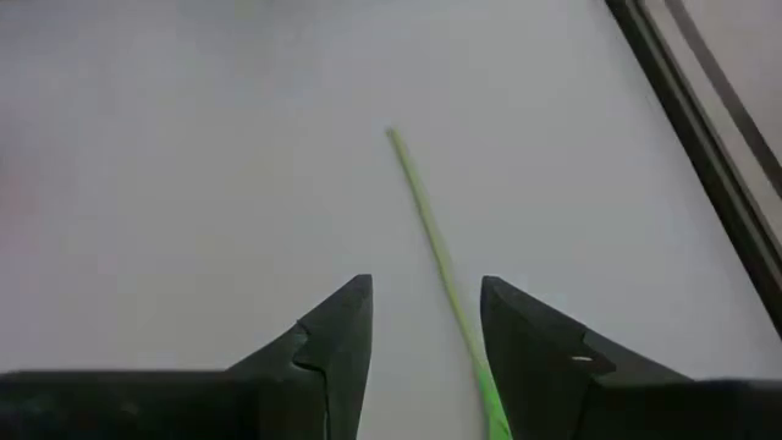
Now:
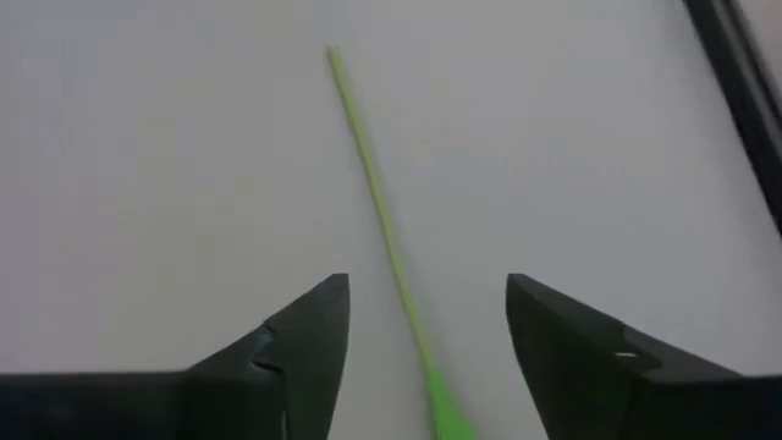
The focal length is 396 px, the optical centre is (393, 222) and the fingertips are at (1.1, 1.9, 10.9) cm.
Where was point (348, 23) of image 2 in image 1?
[403, 108]
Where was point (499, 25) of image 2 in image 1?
[515, 104]
